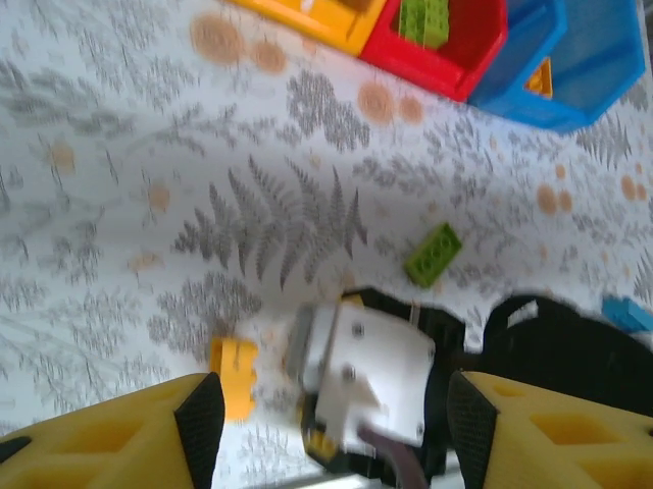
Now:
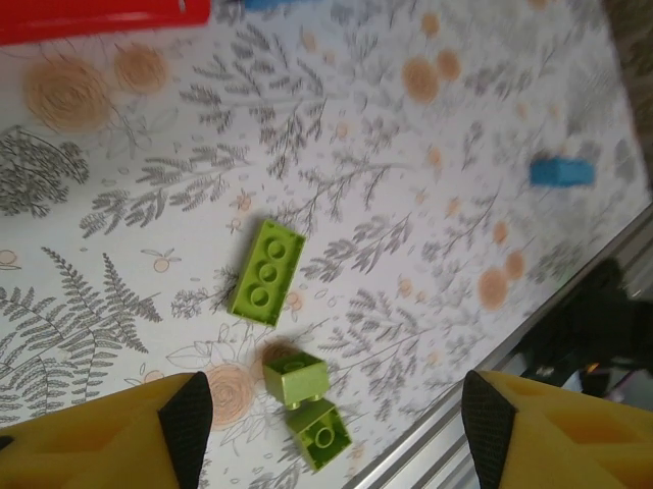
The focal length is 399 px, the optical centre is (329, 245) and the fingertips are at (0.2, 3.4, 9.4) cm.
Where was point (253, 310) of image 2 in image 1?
[416, 274]
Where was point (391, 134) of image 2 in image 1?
[521, 221]
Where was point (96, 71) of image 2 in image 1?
[392, 99]
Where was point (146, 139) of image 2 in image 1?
[400, 143]
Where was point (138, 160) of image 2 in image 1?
[392, 150]
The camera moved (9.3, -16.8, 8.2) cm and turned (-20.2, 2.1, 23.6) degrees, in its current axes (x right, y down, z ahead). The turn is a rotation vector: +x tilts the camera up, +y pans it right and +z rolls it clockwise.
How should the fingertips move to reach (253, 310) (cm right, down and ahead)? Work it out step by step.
In image 1: (416, 274)
Lens distortion: small
Without the rotation = (416, 274) rotated by (20.2, -2.1, -23.6) degrees = (380, 98)
Shift in y = 98 - 310 = -212 px
Pixels from centre = 98 - 245 = -147 px
Depth = (focal length × move down - pixels from centre × move ahead) / shift = (399 × (-16.8) - (-147) × 8.2) / (-212) = (-6703.2 - (-1205.4)) / (-212) = -5497.8 / (-212) = 25.9 cm
Right of the camera = (x - centre x) × depth / focal length = (253 - 329) × 25.9 / 399 = -4.9 cm
Down from the camera = (y - centre y) × depth / focal length = (310 - 245) × 25.9 / 399 = 4.2 cm
Offset = (right, down, depth) - fingertips = (-4.9, 4.2, 25.9) - (0.2, 3.4, 9.4) = (-5.1, 0.8, 16.5) cm
Would the fingertips close on that exact spot? no
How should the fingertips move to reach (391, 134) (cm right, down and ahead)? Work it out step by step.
In image 1: (521, 221)
Lens distortion: small
Without the rotation = (521, 221) rotated by (20.2, -2.1, -23.6) degrees = (467, -8)
Shift in y = -8 - 134 = -142 px
Pixels from centre = -8 - 245 = -253 px
Depth = (focal length × move down - pixels from centre × move ahead) / shift = (399 × (-16.8) - (-253) × 8.2) / (-142) = (-6703.2 - (-2074.6)) / (-142) = -4628.6 / (-142) = 32.6 cm
Right of the camera = (x - centre x) × depth / focal length = (391 - 329) × 32.6 / 399 = 5.1 cm
Down from the camera = (y - centre y) × depth / focal length = (134 - 245) × 32.6 / 399 = -9.1 cm
Offset = (right, down, depth) - fingertips = (5.1, -9.1, 32.6) - (0.2, 3.4, 9.4) = (4.9, -12.5, 23.2) cm
Would the fingertips close on that exact spot? no
